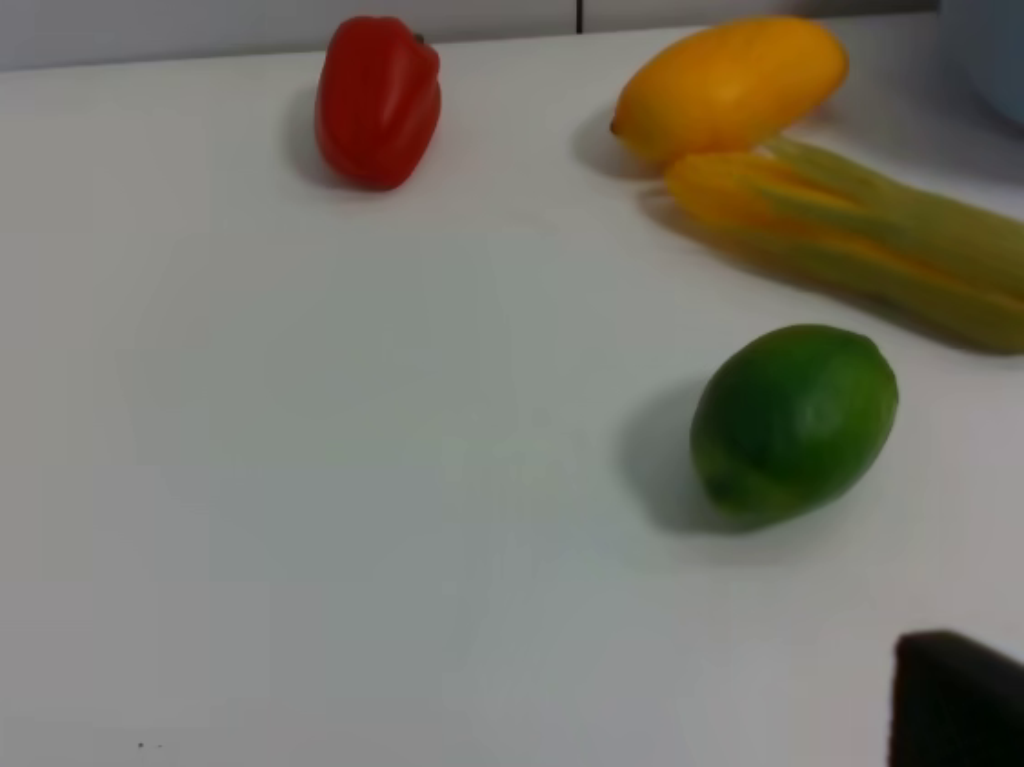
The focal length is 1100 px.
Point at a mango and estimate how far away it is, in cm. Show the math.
Position in the image: (732, 86)
Endpoints: (621, 141), (833, 35)
Size in the image = √((833 - 621)² + (141 - 35)²) = 237 px
Actual size ≈ 11.5 cm
Depth = focal length · actual size / size in the image = 1100 · 11.5 / 237 = 53.4 cm
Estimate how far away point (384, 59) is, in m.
0.535
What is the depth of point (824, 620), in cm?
40.0
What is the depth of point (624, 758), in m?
0.372
